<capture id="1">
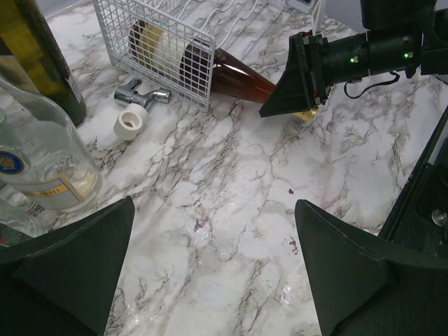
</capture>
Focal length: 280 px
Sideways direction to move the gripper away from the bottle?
right

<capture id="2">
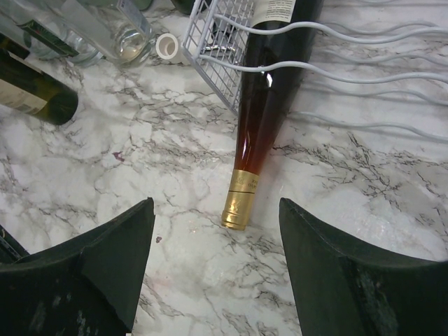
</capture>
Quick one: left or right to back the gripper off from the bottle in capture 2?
right

